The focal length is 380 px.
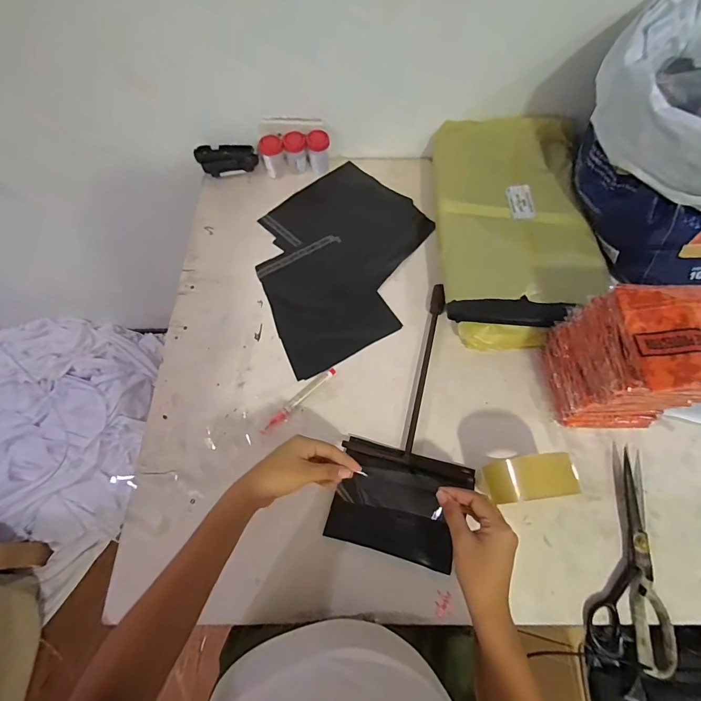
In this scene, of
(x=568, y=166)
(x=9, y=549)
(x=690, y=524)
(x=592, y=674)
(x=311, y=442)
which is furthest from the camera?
(x=9, y=549)

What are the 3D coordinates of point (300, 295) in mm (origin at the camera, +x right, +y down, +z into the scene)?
(-84, -94, 638)

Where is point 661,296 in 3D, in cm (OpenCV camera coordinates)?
(34.5, -6.0, 41.6)

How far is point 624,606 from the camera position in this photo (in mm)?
453

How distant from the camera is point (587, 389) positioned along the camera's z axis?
483mm

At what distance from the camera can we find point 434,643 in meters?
0.46

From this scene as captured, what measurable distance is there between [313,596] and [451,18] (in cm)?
90.3

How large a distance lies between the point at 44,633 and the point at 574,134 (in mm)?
1843

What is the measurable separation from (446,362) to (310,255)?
299mm

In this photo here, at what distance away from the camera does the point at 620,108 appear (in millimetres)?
487

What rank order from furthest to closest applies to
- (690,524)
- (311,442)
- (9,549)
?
(9,549) > (690,524) > (311,442)

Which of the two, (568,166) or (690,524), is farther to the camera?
(568,166)

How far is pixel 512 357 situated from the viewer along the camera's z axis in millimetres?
594

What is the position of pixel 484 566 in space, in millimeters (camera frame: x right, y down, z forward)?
(131, 211, 367)

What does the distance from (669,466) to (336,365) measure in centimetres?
49.2

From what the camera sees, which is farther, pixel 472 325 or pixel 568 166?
pixel 568 166

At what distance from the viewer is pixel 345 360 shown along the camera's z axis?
59.3 centimetres

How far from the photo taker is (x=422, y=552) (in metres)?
0.48

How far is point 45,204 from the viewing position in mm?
1220

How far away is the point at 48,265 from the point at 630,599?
69.33 inches

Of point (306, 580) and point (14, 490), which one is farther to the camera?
point (14, 490)

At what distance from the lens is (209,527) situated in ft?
1.27

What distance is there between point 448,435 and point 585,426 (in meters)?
0.20
